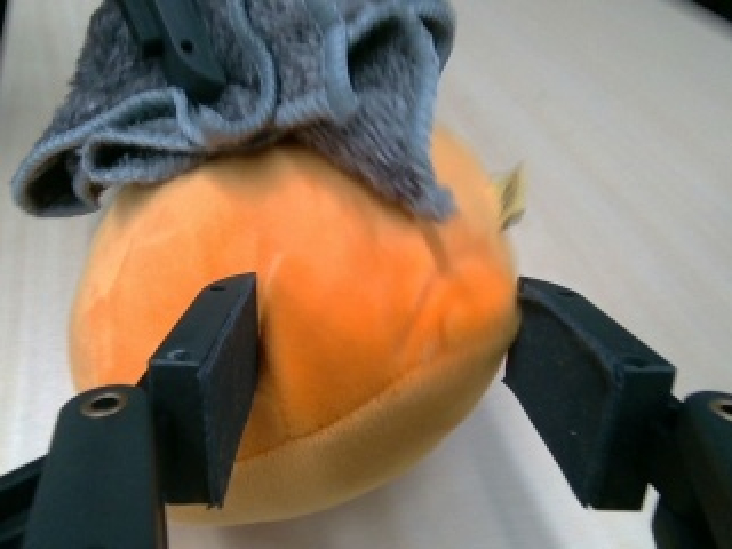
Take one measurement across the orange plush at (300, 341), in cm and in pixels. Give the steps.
Actual size ≈ 7.4 cm
Endpoints: (257, 151), (338, 503)
Apparent size = √((338 - 257)² + (503 - 151)²) = 361 px
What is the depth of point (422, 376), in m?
0.090
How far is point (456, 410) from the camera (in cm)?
9.7
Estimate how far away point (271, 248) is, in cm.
9.4
